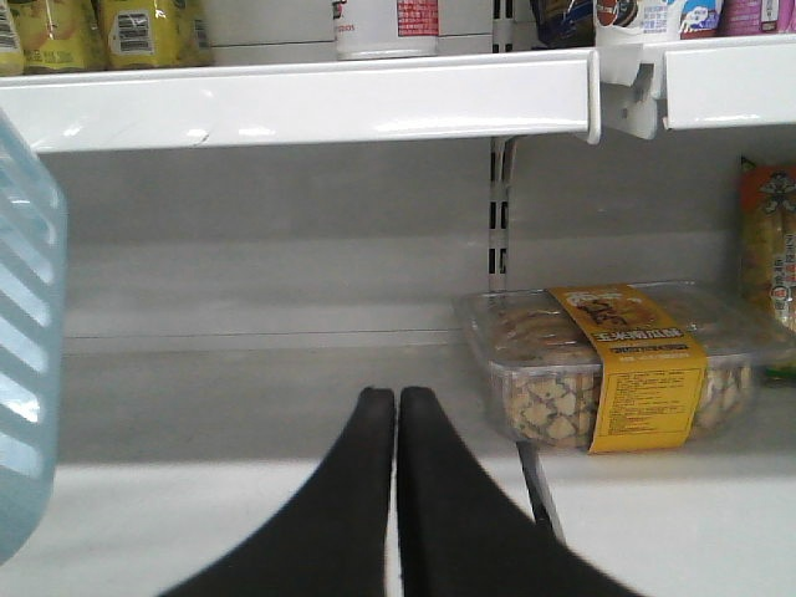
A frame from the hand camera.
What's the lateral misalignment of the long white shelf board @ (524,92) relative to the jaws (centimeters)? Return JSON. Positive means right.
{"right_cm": 5.1}

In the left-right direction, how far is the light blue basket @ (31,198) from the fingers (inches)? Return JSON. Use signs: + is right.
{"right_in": -5.4}

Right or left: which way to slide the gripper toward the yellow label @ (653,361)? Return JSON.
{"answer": "right"}

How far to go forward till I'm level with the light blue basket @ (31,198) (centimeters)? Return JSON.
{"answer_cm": 13.0}

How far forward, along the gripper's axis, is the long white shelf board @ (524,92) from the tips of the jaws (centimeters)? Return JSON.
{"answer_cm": 15.3}

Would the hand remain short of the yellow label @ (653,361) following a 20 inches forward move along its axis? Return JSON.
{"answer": false}

